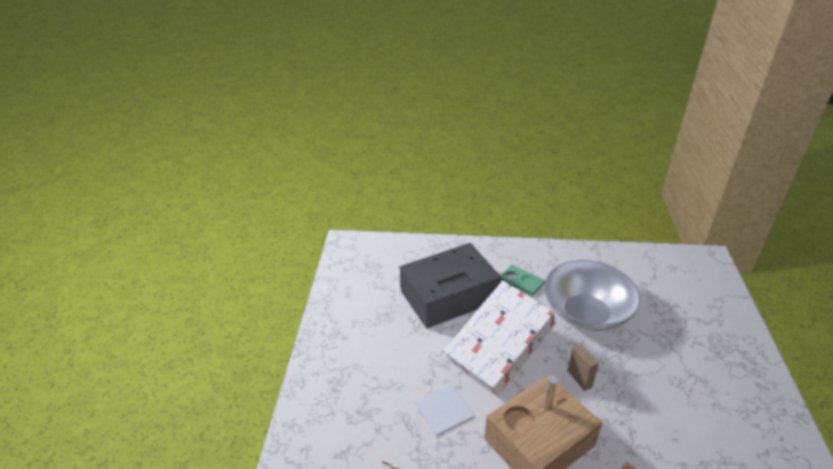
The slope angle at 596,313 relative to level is 0 degrees.
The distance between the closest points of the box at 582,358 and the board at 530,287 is 7 in.
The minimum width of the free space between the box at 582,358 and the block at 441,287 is 8 in.
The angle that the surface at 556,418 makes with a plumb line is 90 degrees.
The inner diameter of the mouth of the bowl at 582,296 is 7 in.
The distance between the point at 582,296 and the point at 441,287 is 11 in.
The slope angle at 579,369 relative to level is 90 degrees.
